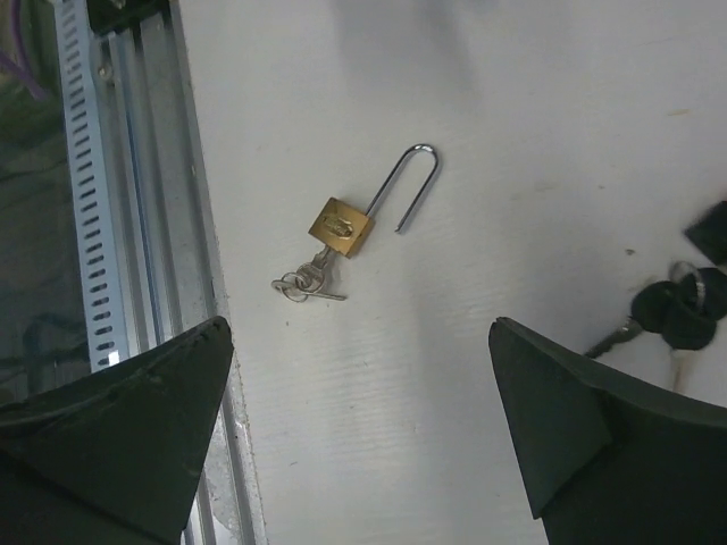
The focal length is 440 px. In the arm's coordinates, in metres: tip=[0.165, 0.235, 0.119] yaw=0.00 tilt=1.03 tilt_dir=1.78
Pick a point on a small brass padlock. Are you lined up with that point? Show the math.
Small brass padlock: at (342, 227)
Where the gripper would land, going straight down: (422, 328)
Offset right in the image ~ -0.042 m
Offset up in the image ~ 0.057 m
Image right, in the arm's axes = (cos(yaw), sin(yaw)) = (cos(0.00), sin(0.00)) = (1.000, 0.000)
Image up, in the arm's axes = (-sin(yaw), cos(yaw)) = (0.000, 1.000)
Move = offset right * image right + offset up * image up = -0.042 * (1.000, 0.000) + 0.057 * (0.000, 1.000) = (-0.042, 0.057) m
Target = tip + move = (0.165, 0.235) + (-0.042, 0.057) = (0.123, 0.292) m
Distance to move = sqrt((-0.042)**2 + 0.057**2) = 0.071 m
Lined up (within 0.02 m)? 0.071 >= 0.02, so no
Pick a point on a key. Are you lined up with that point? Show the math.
Key: at (650, 305)
Where the gripper would land, going straight down: (422, 328)
Offset right in the image ~ 0.110 m
Offset up in the image ~ 0.011 m
Image right, in the arm's axes = (cos(yaw), sin(yaw)) = (cos(0.00), sin(0.00)) = (1.000, 0.000)
Image up, in the arm's axes = (-sin(yaw), cos(yaw)) = (0.000, 1.000)
Move = offset right * image right + offset up * image up = 0.110 * (1.000, 0.000) + 0.011 * (0.000, 1.000) = (0.110, 0.011) m
Target = tip + move = (0.165, 0.235) + (0.110, 0.011) = (0.275, 0.246) m
Distance to move = sqrt(0.110**2 + 0.011**2) = 0.111 m
Lined up (within 0.02 m)? 0.111 >= 0.02, so no
